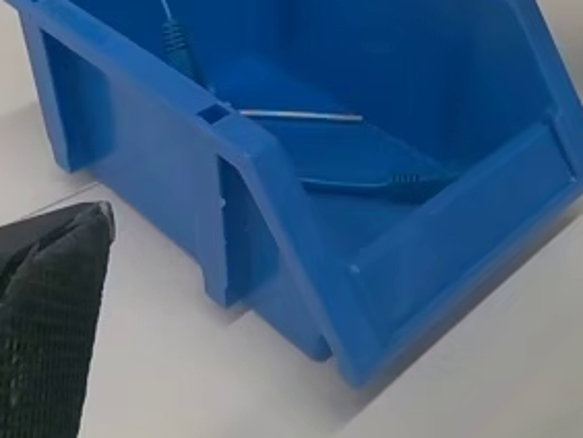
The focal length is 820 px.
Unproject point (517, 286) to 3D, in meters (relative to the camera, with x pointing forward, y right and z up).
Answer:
(0.281, 0.078, -0.023)

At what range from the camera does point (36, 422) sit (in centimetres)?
7.9

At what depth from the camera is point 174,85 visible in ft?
0.743

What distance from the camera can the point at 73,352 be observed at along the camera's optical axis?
0.091 m

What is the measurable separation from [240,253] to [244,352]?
0.118 feet

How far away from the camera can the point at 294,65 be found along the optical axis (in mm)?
347

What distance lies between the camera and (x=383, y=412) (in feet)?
0.802

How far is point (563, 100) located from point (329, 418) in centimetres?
12.3

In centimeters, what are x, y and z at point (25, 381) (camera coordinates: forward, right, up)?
(7.7, -2.4, -1.5)

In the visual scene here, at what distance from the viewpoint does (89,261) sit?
97 mm

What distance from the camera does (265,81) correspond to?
0.355m

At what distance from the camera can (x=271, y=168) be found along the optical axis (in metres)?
0.205

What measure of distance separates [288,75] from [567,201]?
0.462 feet

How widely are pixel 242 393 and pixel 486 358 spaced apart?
77 mm

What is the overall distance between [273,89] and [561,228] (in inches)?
5.24

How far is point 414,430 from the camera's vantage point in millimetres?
240

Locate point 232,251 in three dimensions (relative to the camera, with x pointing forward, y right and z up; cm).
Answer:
(23.9, -1.7, -0.9)
